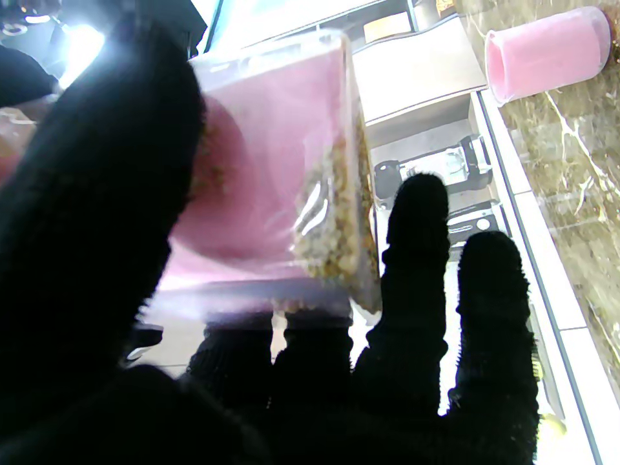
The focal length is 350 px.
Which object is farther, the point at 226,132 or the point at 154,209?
the point at 226,132

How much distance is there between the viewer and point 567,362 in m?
0.52

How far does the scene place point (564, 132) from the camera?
404mm

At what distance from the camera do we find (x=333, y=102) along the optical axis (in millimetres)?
85

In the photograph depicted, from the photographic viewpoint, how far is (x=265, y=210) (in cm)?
8.0

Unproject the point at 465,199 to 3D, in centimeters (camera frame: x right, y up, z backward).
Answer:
(30.7, 6.6, -72.2)

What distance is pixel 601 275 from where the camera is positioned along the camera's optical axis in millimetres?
396

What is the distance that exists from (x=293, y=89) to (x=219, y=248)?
4.3 centimetres

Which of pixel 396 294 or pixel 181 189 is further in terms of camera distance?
pixel 396 294

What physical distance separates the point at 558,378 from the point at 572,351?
43mm

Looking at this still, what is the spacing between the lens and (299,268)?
0.07m

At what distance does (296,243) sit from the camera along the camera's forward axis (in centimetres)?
7.6

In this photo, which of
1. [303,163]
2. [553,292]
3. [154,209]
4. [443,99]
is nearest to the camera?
[154,209]

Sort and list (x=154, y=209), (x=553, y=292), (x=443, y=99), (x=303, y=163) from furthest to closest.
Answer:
(x=443, y=99), (x=553, y=292), (x=303, y=163), (x=154, y=209)

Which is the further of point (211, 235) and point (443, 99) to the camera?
point (443, 99)

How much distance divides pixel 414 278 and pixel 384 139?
0.84 meters

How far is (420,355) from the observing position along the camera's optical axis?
100 millimetres

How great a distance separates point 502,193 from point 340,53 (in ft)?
2.33

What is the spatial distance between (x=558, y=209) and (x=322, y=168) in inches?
20.02

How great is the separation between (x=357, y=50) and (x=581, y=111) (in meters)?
0.74

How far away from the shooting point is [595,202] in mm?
371

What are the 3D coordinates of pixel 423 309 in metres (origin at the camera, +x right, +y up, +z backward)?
(0.033, -0.022, -0.104)

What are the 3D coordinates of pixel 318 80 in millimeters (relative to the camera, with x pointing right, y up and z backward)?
(2, 37, -88)
